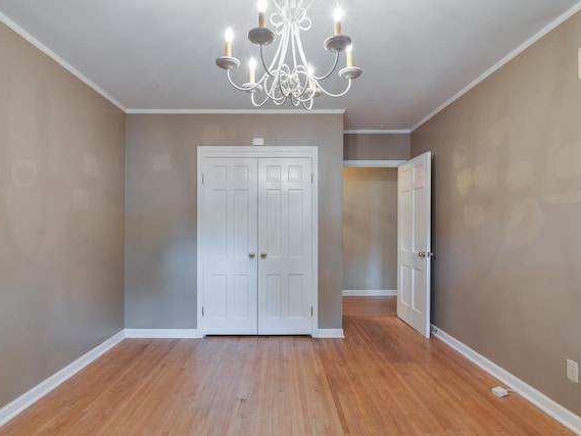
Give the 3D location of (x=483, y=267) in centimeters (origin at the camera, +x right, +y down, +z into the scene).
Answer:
(178, 45, 286)

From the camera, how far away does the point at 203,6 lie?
190 centimetres

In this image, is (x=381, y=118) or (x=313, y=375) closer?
(x=313, y=375)

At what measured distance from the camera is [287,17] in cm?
150

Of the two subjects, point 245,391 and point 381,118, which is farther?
point 381,118

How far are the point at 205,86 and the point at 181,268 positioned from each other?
202 cm

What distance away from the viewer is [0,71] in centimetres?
197

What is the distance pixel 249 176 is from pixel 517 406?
312 cm

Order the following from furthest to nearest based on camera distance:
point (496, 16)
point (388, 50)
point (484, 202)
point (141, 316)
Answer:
1. point (141, 316)
2. point (484, 202)
3. point (388, 50)
4. point (496, 16)

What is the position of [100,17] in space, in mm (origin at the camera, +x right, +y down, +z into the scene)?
(-1269, -1336, 2000)

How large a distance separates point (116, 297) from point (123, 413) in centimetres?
155

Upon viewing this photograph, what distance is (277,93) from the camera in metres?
3.21

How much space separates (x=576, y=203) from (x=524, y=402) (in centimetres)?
149

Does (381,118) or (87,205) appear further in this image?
(381,118)

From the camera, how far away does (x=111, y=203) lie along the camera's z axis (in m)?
3.29

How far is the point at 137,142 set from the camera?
357 cm

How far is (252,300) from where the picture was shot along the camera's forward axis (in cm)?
358

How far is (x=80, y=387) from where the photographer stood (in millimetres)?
2448

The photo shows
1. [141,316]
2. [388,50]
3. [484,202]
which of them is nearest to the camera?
[388,50]

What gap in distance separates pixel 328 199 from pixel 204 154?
5.09 feet

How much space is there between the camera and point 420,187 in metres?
3.74

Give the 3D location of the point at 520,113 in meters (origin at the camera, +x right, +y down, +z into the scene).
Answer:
(1.80, -0.82, 2.44)

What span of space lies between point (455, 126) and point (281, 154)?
1920mm
